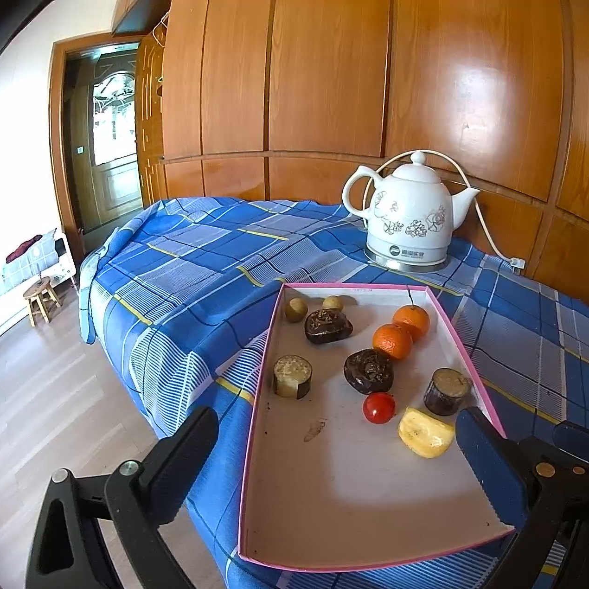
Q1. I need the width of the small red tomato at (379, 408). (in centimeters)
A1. roughly 2.6 centimeters

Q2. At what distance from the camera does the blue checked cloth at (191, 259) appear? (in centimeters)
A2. roughly 48.1 centimeters

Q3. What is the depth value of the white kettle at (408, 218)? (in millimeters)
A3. roughly 408 millimeters

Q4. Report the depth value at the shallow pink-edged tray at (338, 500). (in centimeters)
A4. roughly 17.1 centimeters

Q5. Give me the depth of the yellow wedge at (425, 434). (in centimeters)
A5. roughly 18.7 centimeters

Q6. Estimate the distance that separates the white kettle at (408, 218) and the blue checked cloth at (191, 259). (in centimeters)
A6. roughly 39.4 centimeters

